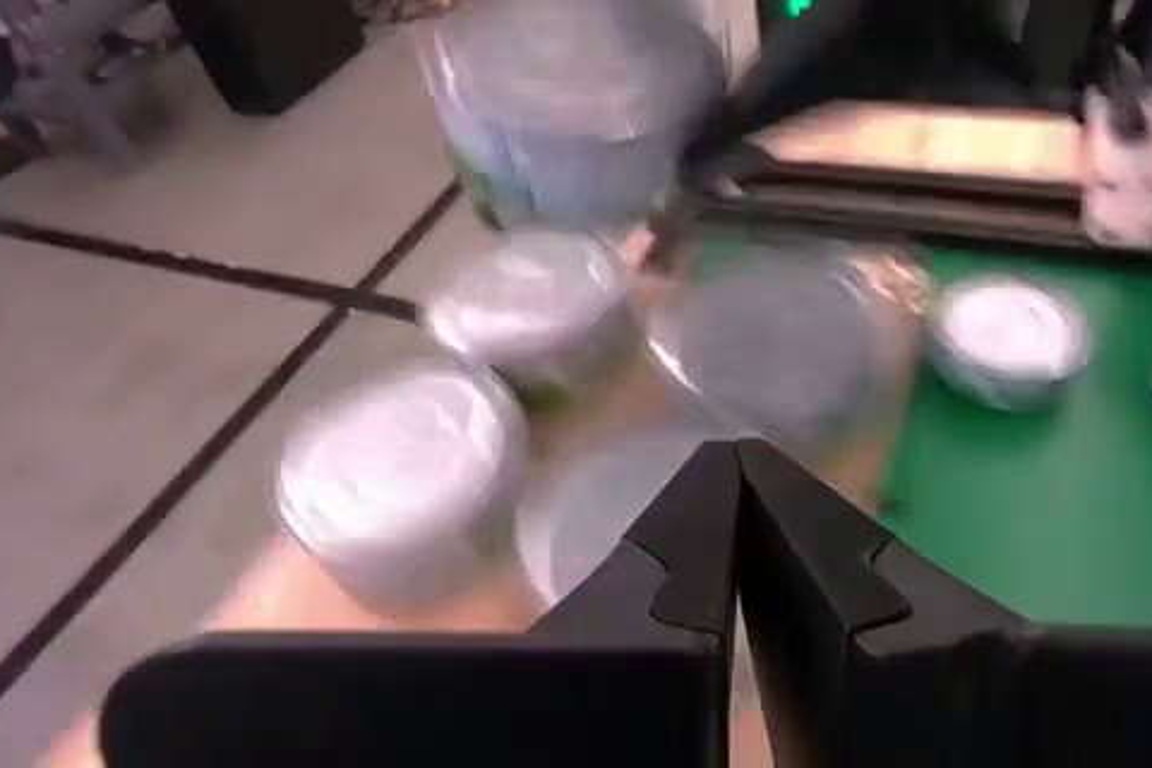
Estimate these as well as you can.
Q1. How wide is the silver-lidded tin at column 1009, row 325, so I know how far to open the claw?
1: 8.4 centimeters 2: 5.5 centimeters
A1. 1

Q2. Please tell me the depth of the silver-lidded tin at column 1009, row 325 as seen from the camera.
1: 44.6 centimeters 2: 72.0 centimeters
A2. 1

